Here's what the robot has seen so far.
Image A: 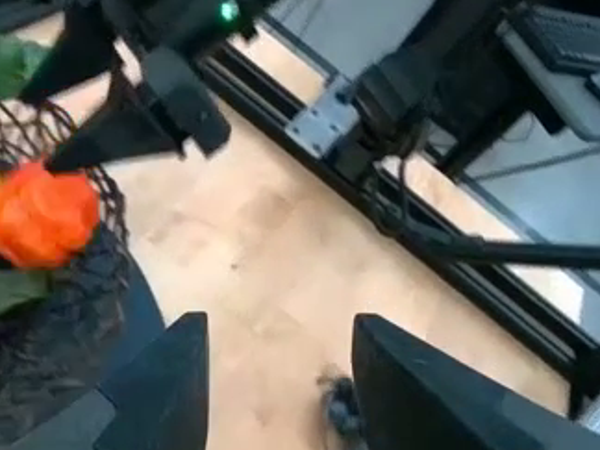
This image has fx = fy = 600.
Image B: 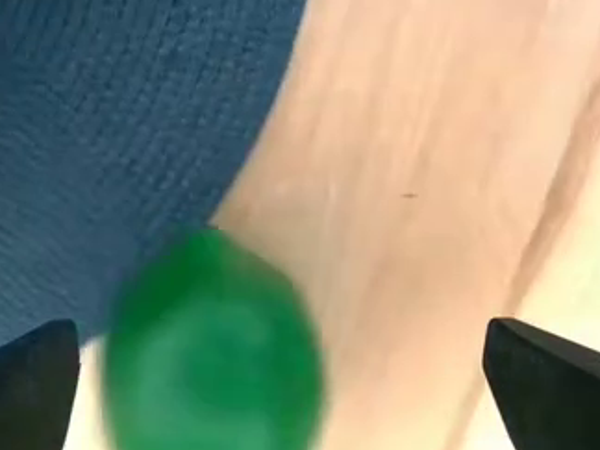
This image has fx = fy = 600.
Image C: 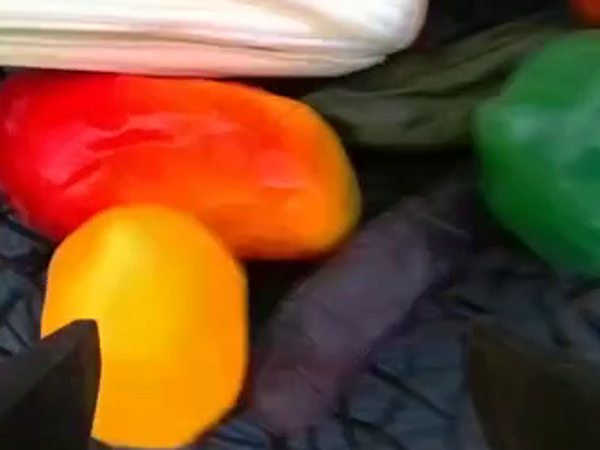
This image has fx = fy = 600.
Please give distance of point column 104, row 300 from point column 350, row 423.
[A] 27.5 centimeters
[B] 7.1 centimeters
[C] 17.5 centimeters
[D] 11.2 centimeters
D
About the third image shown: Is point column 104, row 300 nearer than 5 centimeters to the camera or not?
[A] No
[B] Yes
A
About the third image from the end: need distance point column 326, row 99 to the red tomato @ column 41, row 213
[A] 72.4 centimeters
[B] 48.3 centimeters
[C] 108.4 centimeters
B
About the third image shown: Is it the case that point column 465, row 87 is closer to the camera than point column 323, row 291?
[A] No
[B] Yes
A
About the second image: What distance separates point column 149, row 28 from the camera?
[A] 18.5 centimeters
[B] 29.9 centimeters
A
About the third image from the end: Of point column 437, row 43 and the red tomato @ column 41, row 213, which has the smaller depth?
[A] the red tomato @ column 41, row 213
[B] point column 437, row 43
A
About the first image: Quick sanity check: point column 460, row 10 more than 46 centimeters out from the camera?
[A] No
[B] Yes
B
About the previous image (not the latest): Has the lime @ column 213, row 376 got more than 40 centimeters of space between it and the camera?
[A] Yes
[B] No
B
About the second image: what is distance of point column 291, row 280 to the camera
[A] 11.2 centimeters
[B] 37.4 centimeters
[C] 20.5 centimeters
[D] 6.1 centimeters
C
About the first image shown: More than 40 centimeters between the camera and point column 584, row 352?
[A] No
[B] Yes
B
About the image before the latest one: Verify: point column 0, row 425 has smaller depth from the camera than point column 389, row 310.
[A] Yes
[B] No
A
